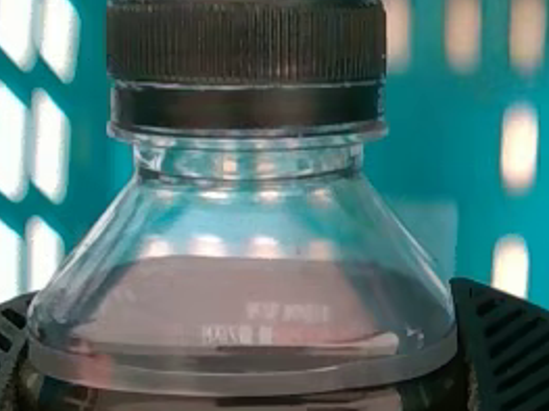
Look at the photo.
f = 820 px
How far away from the viewer does point (134,401) sit?
Answer: 9.5cm.
Give me the depth of point (188,1).
Answer: 10.0cm.
Tell me the distance from the viewpoint to point (343,313).
Answer: 9.9cm.
Please report the distance between the lens and point (353,266).
Answer: 10.4cm.
What is the depth value of point (191,209)?
Answer: 10.6cm.
